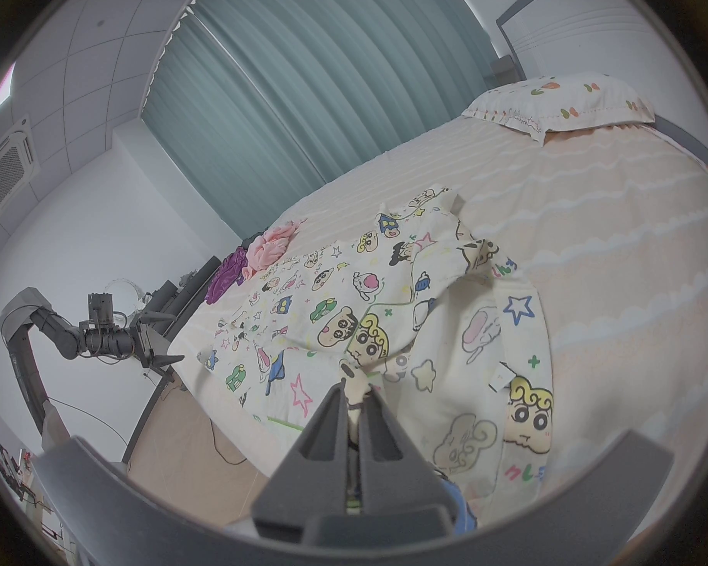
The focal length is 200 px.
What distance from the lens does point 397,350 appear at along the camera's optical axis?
0.536 ft

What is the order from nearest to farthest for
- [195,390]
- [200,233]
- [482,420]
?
[482,420], [195,390], [200,233]

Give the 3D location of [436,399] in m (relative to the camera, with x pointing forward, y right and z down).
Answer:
(0.118, 0.056, 0.078)

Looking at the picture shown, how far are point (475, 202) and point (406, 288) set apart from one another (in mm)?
175

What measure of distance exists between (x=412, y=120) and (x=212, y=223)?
258.9cm

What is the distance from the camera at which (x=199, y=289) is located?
206.9cm

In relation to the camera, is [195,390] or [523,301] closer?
[523,301]

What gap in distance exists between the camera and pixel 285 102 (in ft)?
3.954

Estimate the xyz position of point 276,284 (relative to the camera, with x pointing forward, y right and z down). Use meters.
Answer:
(0.447, -0.179, 0.005)

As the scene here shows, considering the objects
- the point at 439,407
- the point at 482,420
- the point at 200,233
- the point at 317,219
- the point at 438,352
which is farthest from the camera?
the point at 200,233

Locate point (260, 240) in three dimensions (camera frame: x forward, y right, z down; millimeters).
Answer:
(652, -328, -149)

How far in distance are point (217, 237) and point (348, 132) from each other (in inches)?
83.91

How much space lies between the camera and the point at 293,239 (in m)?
0.697

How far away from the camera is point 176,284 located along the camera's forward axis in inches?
77.35

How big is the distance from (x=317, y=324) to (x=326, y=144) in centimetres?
167.8

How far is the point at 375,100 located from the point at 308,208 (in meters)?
0.991

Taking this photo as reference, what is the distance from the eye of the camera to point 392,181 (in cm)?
54.3

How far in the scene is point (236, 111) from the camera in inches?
50.44

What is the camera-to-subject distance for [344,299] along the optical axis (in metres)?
0.260

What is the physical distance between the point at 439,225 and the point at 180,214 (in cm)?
295.1

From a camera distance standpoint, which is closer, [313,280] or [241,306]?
[313,280]

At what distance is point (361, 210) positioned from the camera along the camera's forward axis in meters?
0.495
